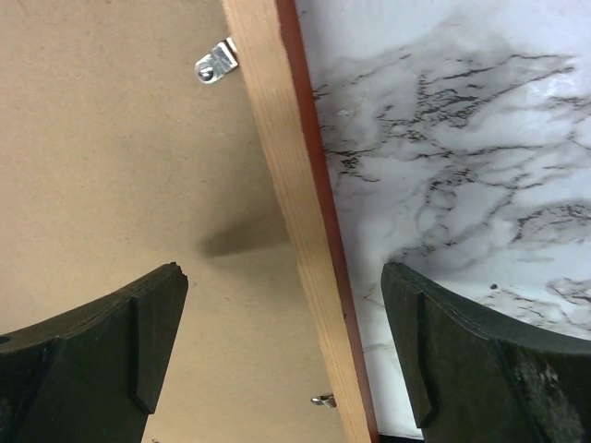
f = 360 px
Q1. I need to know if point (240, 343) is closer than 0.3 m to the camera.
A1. yes

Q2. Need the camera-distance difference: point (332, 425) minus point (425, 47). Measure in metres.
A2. 0.118

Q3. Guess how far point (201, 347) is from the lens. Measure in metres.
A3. 0.206

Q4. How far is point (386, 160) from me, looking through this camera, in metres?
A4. 0.125

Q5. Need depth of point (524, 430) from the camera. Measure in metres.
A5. 0.062

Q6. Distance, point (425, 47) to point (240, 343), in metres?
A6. 0.163

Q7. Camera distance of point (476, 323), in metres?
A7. 0.082

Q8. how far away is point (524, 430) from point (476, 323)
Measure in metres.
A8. 0.024

